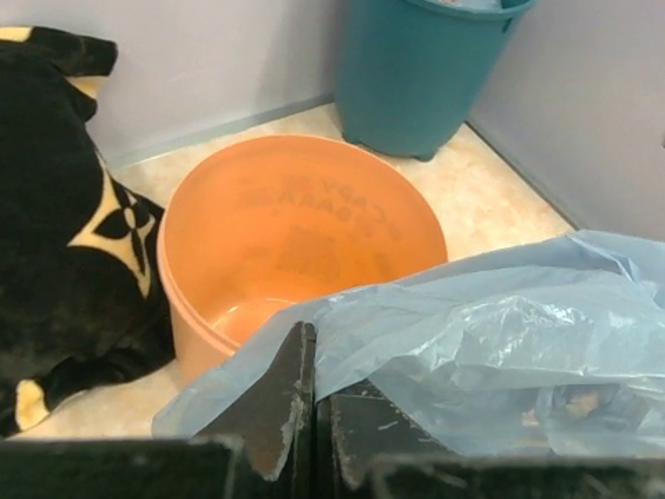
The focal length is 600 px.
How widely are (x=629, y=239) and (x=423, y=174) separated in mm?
775

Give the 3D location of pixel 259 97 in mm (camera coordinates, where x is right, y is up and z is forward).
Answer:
(-115, 237, 932)

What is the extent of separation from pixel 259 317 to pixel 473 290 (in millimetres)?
586

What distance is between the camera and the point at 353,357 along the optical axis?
11.7cm

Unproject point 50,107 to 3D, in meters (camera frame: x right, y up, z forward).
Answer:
(-0.283, 0.143, 0.591)

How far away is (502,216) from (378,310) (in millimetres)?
799

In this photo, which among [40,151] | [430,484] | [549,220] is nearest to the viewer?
[430,484]

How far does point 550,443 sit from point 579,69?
85.7cm

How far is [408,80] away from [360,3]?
0.11m

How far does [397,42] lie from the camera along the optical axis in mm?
745

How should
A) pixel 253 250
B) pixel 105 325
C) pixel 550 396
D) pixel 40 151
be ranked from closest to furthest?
pixel 550 396 → pixel 40 151 → pixel 105 325 → pixel 253 250

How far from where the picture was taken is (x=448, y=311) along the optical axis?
0.13m

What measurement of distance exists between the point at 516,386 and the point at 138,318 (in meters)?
0.56

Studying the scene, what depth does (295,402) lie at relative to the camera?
9.3 cm

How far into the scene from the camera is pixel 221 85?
0.87 meters

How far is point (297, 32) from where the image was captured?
0.88 m

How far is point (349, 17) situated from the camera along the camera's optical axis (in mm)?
795

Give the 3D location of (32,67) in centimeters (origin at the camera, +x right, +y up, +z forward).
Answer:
(-30.9, 18.8, 60.7)

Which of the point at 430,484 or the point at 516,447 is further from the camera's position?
the point at 516,447

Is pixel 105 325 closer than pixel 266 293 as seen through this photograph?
Yes

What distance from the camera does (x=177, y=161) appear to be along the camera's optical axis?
0.84 metres

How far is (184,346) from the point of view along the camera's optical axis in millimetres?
494

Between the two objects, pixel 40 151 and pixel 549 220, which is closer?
pixel 40 151
